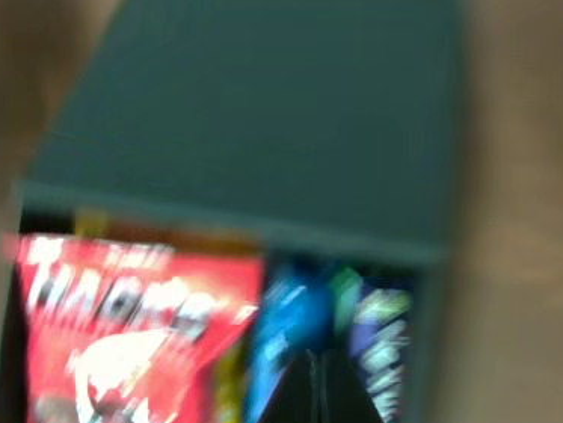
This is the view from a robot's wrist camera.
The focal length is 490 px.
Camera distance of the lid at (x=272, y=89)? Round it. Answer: about 28 centimeters
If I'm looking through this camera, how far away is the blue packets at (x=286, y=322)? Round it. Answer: about 22 centimeters
